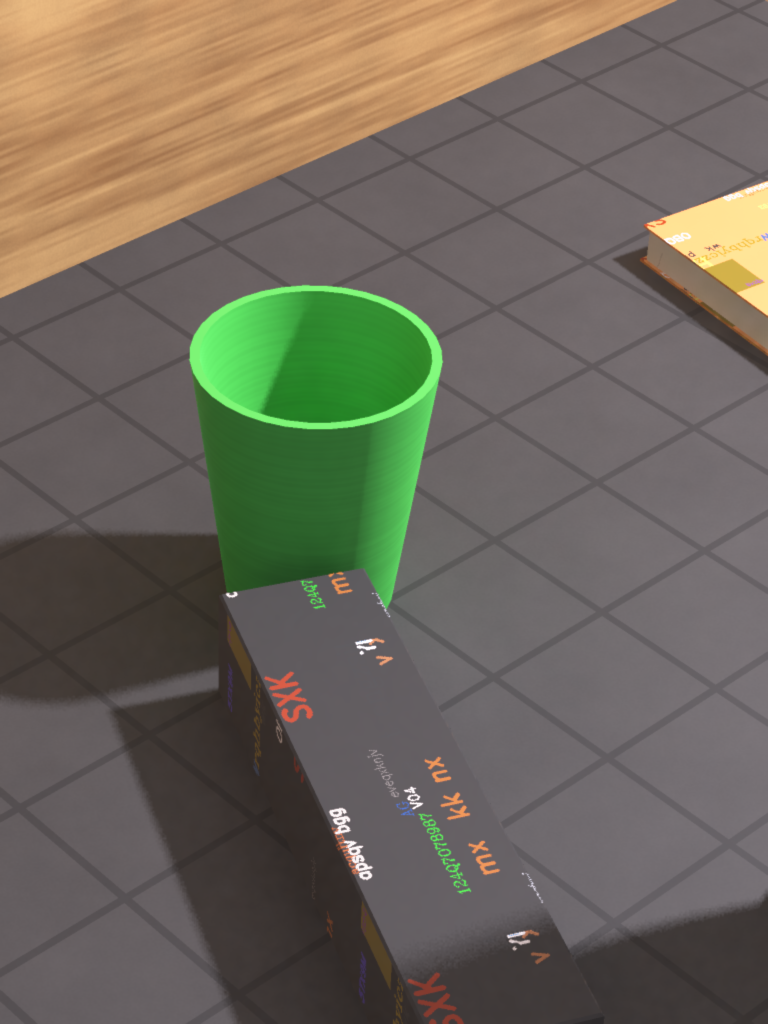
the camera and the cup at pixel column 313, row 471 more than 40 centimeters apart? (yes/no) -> yes
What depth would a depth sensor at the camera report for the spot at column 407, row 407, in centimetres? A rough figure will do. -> about 86 centimeters
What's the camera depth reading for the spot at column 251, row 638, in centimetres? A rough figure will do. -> about 85 centimeters
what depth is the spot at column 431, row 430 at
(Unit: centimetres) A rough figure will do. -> about 101 centimeters
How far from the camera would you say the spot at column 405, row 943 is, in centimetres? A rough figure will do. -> about 76 centimeters
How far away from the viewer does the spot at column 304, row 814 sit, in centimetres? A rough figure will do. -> about 82 centimeters
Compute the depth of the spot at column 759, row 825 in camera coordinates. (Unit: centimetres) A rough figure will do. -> about 86 centimeters
